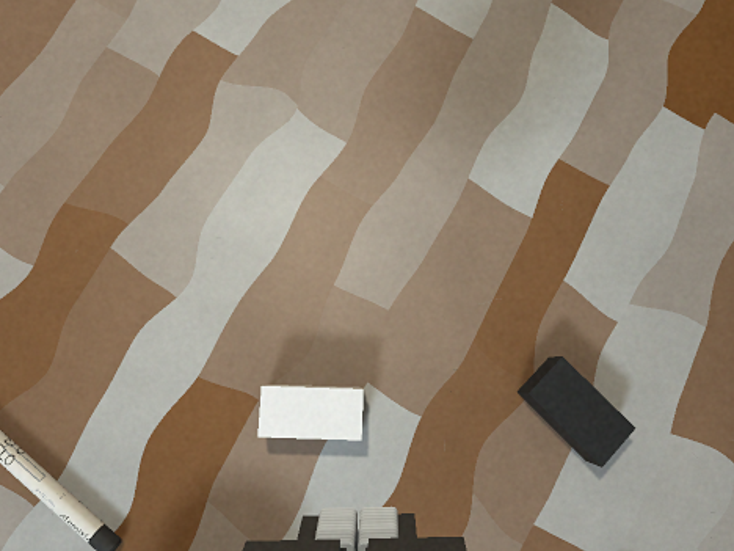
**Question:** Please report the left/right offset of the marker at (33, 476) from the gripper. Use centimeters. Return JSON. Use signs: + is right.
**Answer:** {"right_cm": -18.9}

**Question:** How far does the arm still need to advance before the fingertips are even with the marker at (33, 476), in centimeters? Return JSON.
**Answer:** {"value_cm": 14.8}

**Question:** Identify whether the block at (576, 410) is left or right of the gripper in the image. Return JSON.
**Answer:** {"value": "right"}

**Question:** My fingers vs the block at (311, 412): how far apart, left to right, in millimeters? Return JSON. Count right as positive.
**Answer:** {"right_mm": -33}

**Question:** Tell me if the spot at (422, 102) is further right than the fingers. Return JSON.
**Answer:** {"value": true}

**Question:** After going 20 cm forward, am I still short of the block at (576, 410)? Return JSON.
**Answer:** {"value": false}

